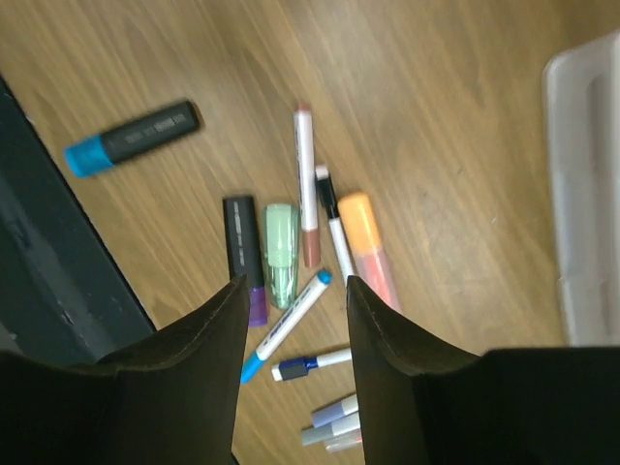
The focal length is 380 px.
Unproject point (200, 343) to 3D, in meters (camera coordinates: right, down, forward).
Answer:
(-0.025, 0.025, 0.086)

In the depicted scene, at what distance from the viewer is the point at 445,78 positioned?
269 millimetres

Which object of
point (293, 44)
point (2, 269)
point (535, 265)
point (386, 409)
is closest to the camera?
point (386, 409)

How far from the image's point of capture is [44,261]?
0.325 meters

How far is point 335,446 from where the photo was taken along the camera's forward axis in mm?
334

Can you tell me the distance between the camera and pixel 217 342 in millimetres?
99

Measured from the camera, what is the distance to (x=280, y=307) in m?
0.306

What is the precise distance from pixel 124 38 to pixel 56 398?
0.310 meters

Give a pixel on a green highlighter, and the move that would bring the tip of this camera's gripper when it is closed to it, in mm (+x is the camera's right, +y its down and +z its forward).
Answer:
[282, 254], offset (-17, -4, 144)

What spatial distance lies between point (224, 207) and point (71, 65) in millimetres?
160

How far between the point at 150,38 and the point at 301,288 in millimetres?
223

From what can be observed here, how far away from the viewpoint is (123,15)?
0.911 feet

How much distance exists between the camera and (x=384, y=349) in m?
0.079

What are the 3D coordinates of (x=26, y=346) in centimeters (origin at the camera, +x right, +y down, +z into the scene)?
(-26.2, 10.3, 34.4)

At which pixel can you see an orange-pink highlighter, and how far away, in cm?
[370, 252], 28.4 cm

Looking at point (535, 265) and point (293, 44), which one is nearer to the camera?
point (293, 44)

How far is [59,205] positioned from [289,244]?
197 mm

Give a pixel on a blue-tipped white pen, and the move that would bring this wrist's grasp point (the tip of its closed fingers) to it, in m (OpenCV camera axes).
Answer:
(286, 325), offset (-0.016, 0.054, 0.163)

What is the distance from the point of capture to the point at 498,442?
35 millimetres
